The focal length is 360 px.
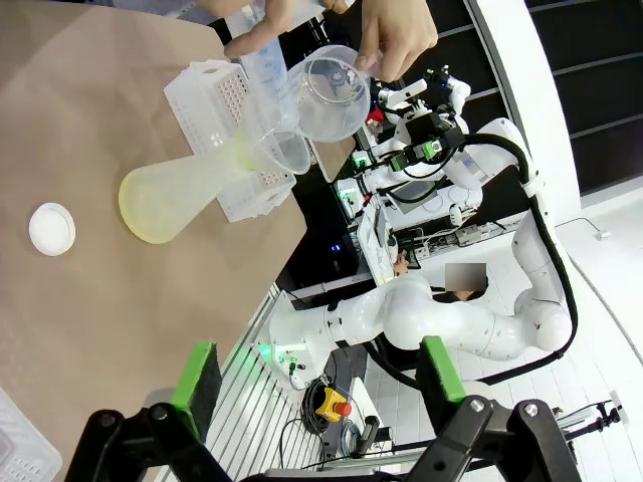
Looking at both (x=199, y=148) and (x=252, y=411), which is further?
(x=252, y=411)

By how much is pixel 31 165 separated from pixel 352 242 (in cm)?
274.2

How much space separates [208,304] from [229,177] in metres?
0.212

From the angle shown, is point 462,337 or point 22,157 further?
point 462,337

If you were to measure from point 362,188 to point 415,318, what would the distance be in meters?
1.247

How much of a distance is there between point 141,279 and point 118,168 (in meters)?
0.148

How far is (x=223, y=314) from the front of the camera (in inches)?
20.94

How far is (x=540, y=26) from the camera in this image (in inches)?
119.80

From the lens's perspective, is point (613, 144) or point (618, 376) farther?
point (613, 144)

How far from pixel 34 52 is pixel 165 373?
0.430 meters

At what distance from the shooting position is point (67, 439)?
242 millimetres

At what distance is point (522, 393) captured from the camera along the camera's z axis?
226.0cm

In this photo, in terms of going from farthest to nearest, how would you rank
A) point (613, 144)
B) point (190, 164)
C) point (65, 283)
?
point (613, 144) → point (190, 164) → point (65, 283)

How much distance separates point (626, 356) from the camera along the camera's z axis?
1.897 m

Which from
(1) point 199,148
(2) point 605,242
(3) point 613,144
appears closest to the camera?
(1) point 199,148

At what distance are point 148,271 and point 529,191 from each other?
687mm

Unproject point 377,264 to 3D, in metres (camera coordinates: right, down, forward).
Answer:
(0.321, 0.096, 2.018)

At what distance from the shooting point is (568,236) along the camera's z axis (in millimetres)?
3597

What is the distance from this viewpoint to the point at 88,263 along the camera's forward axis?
0.337m

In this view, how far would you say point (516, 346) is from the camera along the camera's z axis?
28.11 inches

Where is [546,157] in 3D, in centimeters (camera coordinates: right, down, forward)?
(274.1, -109.3, 373.5)

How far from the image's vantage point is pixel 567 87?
3.277 metres

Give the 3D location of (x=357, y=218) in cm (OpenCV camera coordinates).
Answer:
(20.7, -16.1, 201.0)
